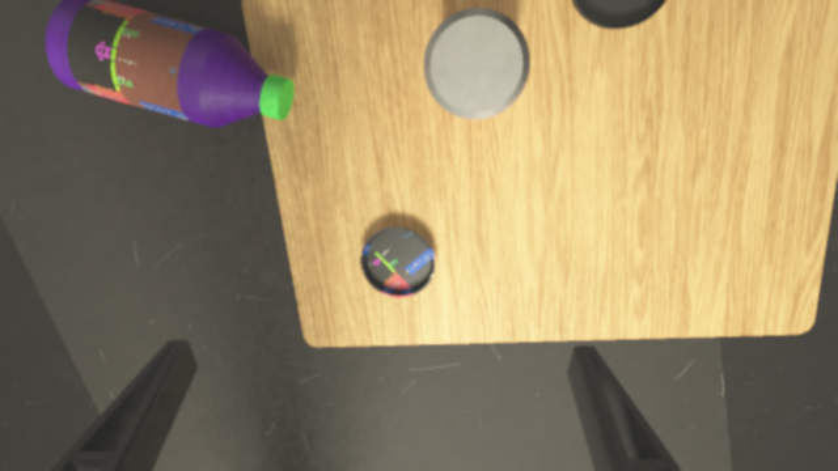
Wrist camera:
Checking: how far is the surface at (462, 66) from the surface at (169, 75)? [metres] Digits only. 0.207
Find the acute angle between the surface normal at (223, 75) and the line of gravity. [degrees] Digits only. 38
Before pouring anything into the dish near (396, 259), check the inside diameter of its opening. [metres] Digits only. 0.060
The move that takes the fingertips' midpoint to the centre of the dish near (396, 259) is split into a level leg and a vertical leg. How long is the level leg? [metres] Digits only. 0.099
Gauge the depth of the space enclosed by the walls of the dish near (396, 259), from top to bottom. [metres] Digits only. 0.008
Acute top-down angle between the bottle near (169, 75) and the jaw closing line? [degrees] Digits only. 14
